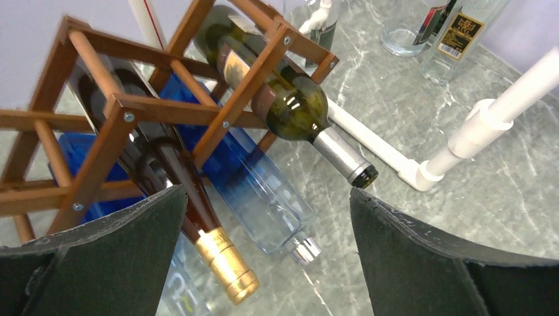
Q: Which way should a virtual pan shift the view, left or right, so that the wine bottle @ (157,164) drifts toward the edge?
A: right
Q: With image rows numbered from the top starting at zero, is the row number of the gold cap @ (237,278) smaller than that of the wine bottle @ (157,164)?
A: no
